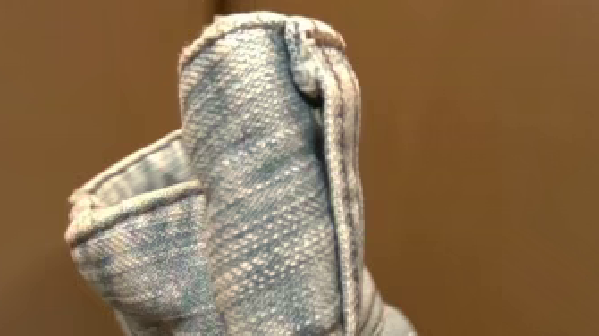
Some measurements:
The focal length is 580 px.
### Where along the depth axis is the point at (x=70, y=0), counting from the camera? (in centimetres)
39.1 centimetres

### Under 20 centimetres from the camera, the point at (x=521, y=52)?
No

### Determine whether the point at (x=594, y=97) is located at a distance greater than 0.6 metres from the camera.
No

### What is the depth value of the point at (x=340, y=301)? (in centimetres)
8.3 centimetres

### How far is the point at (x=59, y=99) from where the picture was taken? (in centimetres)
41.0 centimetres

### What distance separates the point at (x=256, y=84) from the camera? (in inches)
3.2 inches

